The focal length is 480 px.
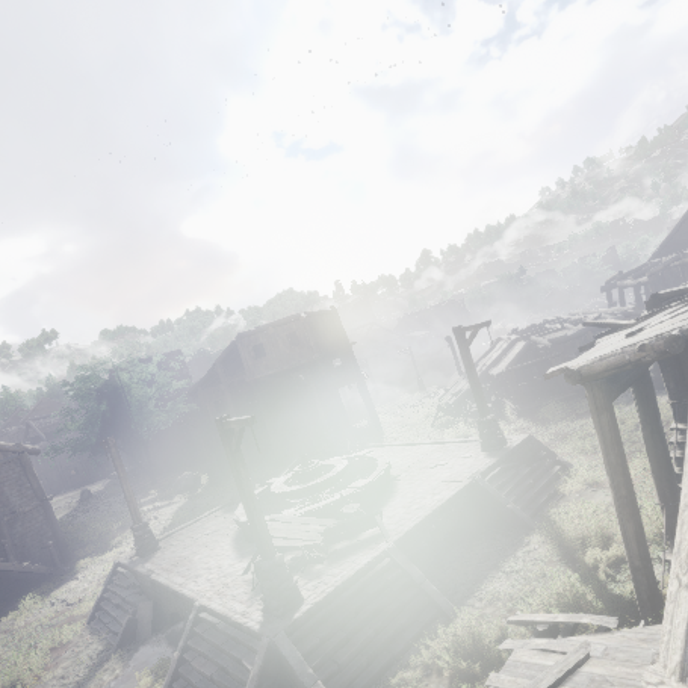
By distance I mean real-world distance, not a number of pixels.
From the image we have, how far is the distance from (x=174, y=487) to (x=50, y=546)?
10514 mm

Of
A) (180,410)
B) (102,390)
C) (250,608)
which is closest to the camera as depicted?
(250,608)

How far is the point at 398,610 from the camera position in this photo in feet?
37.7

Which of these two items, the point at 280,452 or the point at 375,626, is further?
the point at 280,452

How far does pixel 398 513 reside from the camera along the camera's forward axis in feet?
48.9

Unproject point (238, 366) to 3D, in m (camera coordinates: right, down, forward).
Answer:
(-8.93, 2.07, 41.17)

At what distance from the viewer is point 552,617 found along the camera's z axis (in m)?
8.29

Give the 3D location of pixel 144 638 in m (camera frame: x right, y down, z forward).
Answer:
(-6.41, 9.54, 15.45)

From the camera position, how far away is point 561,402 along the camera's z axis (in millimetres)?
25445

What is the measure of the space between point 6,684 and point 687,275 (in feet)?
134

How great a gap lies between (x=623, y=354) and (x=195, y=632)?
40.6ft

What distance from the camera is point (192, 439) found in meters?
44.7

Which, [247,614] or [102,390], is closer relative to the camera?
[247,614]

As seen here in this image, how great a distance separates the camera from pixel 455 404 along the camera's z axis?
32143 mm

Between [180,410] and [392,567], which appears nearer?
[392,567]

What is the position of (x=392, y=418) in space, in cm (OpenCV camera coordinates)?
(409, 632, 4021)

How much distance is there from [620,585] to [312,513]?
343 inches

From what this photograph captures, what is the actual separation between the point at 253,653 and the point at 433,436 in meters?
19.3

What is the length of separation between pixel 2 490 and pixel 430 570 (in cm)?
2370

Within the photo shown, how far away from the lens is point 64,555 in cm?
2725

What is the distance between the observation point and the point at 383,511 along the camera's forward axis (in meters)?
15.4

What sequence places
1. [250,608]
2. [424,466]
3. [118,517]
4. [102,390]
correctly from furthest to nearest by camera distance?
1. [102,390]
2. [118,517]
3. [424,466]
4. [250,608]

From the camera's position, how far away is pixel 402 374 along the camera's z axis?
66.4 meters
